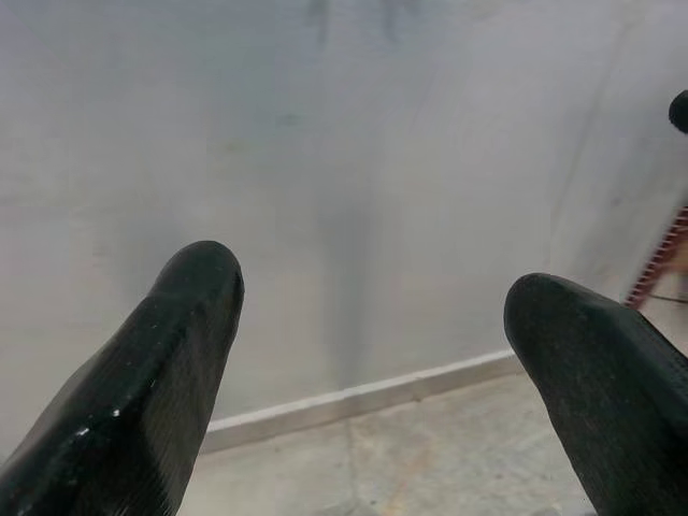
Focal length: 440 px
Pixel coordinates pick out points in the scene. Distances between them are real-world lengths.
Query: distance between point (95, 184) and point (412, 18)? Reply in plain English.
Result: Approximately 43.2 centimeters.
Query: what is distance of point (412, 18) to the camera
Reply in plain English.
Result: The camera is 51.6 centimeters from point (412, 18).
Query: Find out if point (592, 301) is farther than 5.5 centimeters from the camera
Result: yes
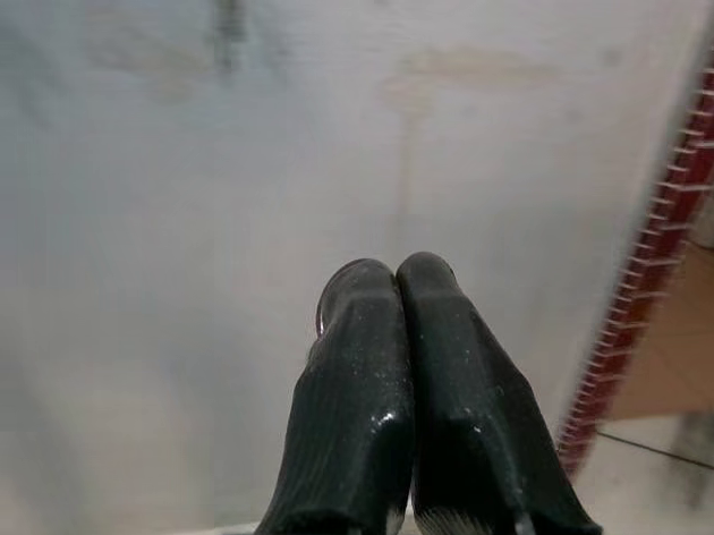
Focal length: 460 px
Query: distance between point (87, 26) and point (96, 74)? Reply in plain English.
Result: Approximately 3.8 centimeters.
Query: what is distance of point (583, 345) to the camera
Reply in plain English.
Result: The camera is 66.4 centimeters from point (583, 345).
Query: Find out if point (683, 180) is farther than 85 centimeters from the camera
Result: no
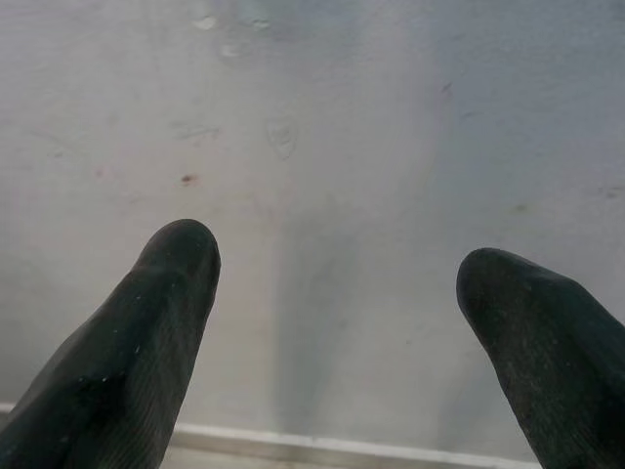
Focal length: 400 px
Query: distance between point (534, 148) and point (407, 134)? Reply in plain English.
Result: Approximately 11.2 centimeters.
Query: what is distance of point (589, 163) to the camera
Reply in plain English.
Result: The camera is 35.4 centimeters from point (589, 163).
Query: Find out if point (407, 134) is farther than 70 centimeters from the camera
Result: no
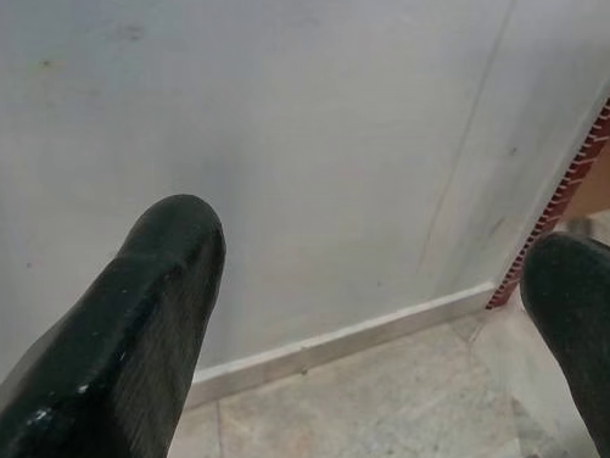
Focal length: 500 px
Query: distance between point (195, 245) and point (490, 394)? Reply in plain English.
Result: Approximately 108.2 centimeters.
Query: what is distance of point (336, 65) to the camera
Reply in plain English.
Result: The camera is 59.1 centimeters from point (336, 65).
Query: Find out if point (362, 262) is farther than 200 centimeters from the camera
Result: no
